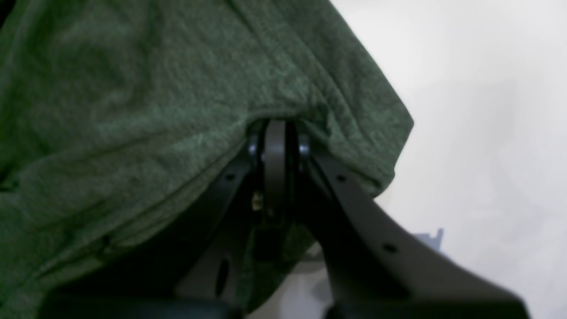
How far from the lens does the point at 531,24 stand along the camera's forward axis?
110mm

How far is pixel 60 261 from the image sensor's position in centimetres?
11.1

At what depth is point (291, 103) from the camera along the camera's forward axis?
0.368 feet

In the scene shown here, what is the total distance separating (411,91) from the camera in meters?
0.11

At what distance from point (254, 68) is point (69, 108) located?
0.09 meters

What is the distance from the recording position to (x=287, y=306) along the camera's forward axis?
0.454 feet

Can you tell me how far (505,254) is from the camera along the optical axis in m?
0.14

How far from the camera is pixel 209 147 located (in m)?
0.11

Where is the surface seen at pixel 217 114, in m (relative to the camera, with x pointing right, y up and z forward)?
(-0.032, 0.022, 0.115)

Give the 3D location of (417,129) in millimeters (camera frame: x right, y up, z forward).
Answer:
(65, 15, 118)

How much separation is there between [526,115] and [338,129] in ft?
0.33

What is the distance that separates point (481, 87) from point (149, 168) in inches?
6.42

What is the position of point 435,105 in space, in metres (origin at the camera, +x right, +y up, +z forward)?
(0.073, 0.026, 0.116)

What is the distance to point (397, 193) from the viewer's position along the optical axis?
12.6cm

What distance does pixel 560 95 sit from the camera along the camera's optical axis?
4.76 inches

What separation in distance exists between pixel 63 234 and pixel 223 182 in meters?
0.10

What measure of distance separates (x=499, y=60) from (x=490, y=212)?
81 millimetres
